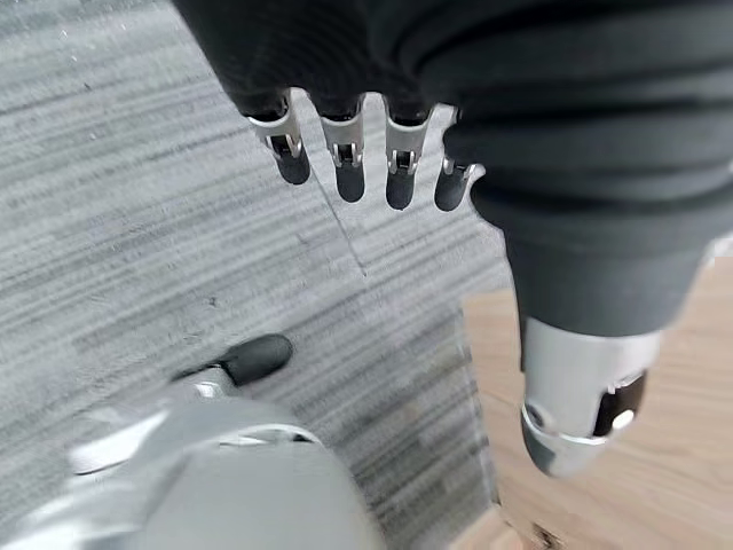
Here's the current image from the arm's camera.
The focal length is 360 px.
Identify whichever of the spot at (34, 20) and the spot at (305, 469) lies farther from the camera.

spot at (34, 20)

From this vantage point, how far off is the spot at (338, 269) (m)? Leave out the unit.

0.648

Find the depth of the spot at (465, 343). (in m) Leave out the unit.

0.722

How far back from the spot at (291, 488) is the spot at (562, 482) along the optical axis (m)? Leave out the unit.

0.335

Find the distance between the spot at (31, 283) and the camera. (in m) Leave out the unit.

0.506

